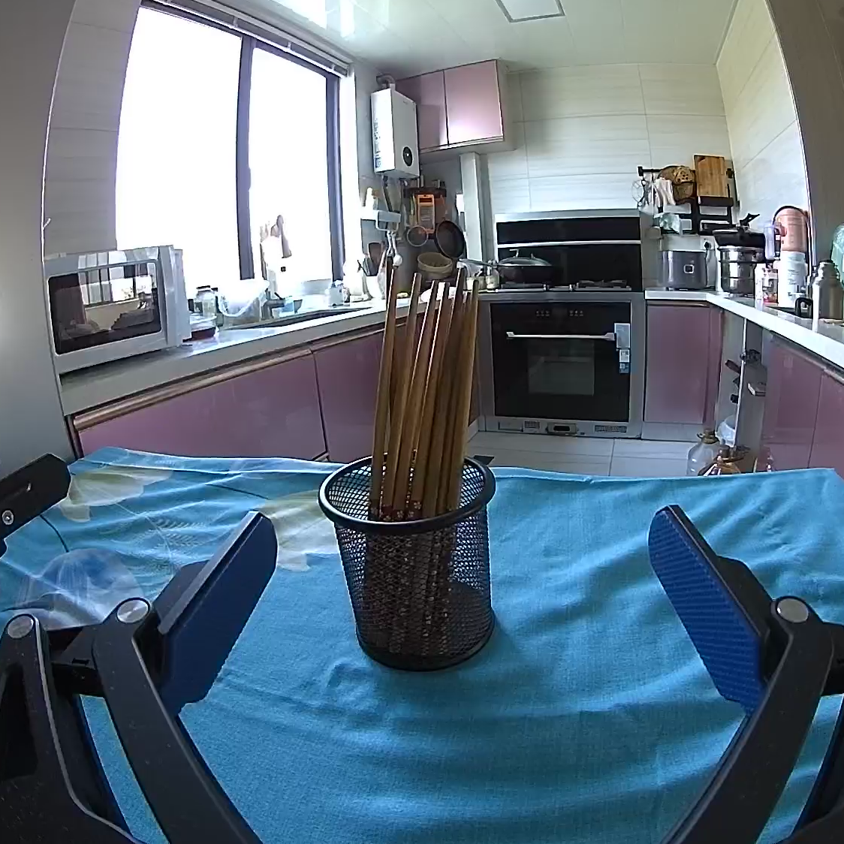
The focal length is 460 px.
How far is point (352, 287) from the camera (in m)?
2.47
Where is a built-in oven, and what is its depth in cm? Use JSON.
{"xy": [563, 364], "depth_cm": 242.9}
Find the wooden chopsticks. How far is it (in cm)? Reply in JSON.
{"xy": [428, 387], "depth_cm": 27.1}
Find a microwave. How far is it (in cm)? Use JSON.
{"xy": [113, 304], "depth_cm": 80.7}
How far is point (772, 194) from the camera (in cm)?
164.1
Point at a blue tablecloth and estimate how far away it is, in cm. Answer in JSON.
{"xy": [608, 657], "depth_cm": 21.0}
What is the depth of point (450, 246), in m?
2.93
